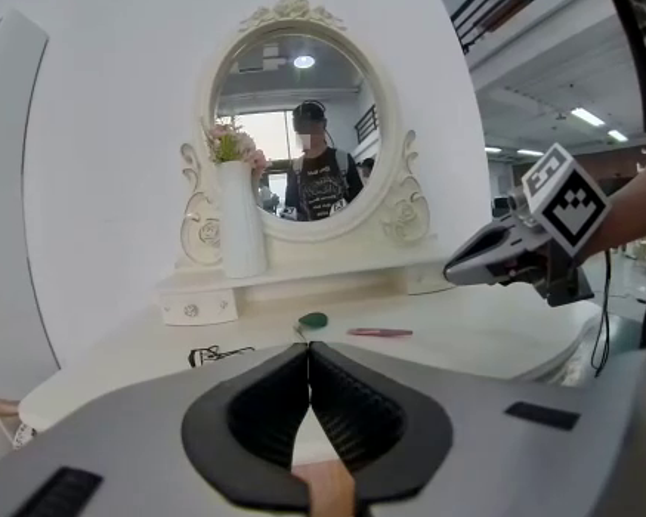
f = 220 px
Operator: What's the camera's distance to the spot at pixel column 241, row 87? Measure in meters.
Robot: 0.475 m
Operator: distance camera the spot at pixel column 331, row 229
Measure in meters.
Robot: 0.556 m
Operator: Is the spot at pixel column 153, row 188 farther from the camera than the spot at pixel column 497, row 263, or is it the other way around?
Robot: the spot at pixel column 153, row 188
